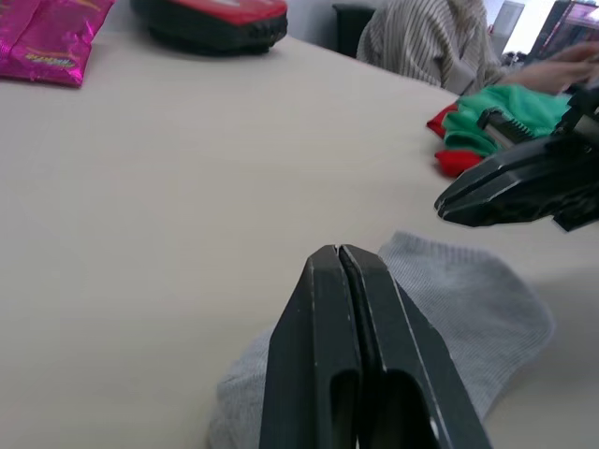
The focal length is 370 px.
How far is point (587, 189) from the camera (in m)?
0.16
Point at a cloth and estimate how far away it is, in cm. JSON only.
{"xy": [433, 42], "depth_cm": 87.8}
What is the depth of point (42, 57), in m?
0.37
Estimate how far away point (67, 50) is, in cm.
38.7
